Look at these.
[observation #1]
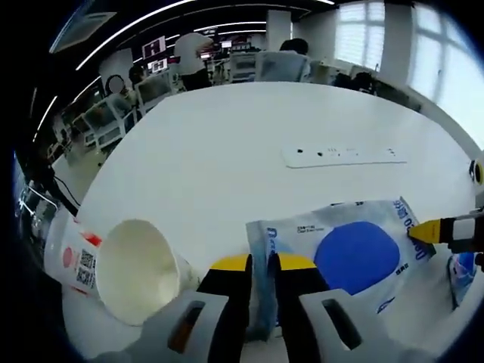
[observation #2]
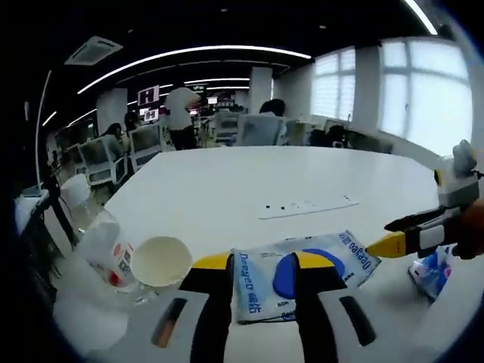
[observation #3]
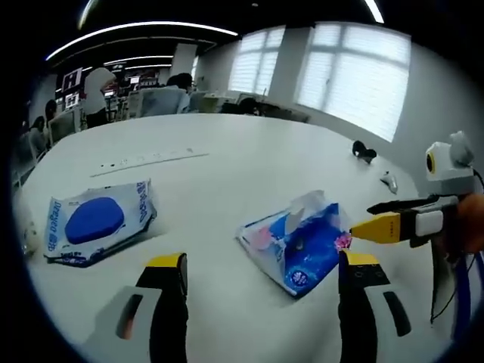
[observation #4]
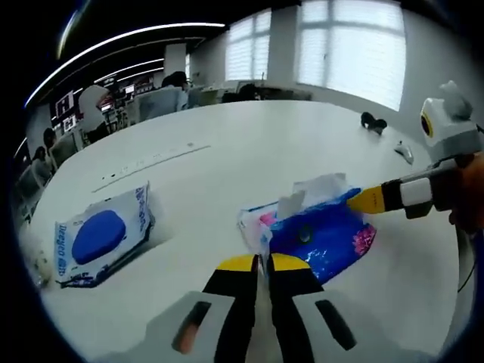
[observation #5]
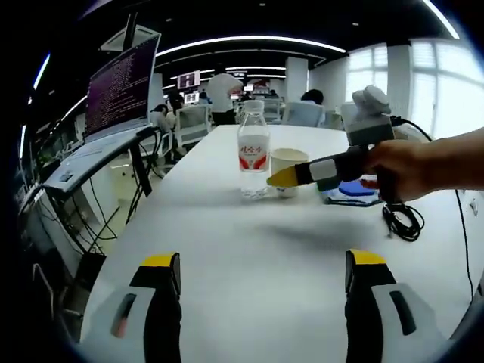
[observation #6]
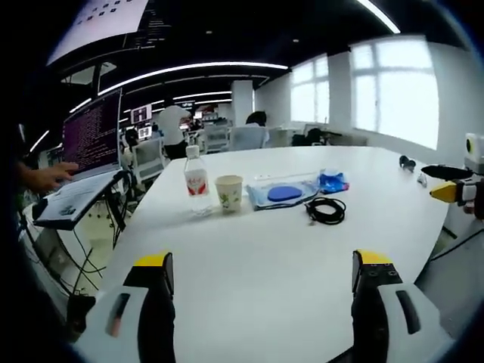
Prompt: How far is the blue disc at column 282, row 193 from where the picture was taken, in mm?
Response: approximately 481 millimeters

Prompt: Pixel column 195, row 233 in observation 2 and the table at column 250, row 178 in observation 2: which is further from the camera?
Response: the table at column 250, row 178 in observation 2

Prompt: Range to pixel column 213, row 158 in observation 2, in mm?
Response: approximately 655 millimeters

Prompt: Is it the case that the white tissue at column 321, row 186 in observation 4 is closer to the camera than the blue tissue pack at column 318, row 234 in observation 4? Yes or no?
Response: no

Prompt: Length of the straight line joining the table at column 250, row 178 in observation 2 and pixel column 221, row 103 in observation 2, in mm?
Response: approximately 5703 millimeters

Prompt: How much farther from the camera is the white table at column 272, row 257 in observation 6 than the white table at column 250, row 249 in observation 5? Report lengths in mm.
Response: 62 millimeters

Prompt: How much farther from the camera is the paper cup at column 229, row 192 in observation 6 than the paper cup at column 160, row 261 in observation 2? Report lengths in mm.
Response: 257 millimeters

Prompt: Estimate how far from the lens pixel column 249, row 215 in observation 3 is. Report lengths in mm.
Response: approximately 221 millimeters

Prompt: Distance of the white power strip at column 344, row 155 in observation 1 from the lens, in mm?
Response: approximately 245 millimeters

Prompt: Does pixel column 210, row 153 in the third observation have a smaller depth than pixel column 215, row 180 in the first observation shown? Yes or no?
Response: no

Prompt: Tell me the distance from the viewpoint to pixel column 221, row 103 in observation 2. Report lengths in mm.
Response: approximately 5165 millimeters

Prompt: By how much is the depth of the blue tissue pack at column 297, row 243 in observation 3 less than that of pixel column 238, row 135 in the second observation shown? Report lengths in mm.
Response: 1153 millimeters

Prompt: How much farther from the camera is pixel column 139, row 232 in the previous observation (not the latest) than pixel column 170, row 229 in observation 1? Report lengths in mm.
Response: 50 millimeters

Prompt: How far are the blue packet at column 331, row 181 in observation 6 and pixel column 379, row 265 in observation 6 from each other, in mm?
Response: approximately 505 millimeters

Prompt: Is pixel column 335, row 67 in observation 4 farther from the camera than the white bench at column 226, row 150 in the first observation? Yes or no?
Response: yes

